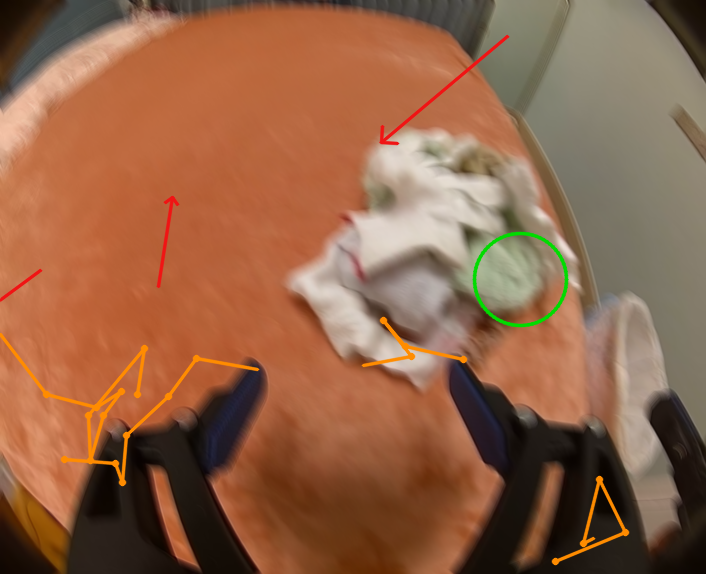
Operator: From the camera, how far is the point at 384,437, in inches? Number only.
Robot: 6.3
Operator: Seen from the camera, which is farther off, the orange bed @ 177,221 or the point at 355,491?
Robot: orange bed @ 177,221
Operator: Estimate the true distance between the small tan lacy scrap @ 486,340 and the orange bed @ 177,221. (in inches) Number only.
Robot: 11.0
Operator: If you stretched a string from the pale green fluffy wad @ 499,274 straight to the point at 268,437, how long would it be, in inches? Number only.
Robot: 7.3
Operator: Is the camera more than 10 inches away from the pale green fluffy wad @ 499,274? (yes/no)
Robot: No
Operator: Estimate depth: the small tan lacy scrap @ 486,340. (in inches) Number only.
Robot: 7.4
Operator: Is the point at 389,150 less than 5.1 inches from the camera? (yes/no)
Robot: No
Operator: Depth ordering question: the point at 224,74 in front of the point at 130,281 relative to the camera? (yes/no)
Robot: No
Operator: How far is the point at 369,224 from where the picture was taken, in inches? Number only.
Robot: 6.2
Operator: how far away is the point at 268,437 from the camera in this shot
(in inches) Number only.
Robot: 5.9
